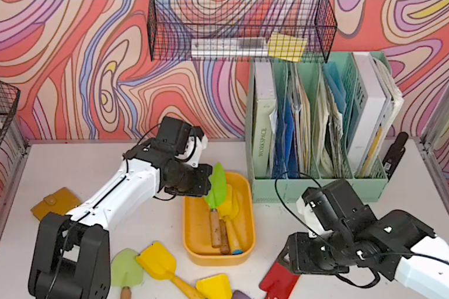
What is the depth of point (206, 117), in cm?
121.4
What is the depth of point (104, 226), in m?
0.56
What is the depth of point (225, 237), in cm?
100.1
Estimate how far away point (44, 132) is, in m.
1.24
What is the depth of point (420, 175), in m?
1.16
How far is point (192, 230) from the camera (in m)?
1.03
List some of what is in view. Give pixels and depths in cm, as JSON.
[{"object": "black stapler", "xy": [396, 150], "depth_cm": 117.1}, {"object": "white book in organizer", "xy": [378, 118], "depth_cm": 98.6}]
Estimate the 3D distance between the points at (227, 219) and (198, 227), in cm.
7.5
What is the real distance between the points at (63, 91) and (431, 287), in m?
0.98
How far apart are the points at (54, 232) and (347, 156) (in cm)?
77.4
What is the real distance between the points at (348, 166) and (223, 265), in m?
0.40
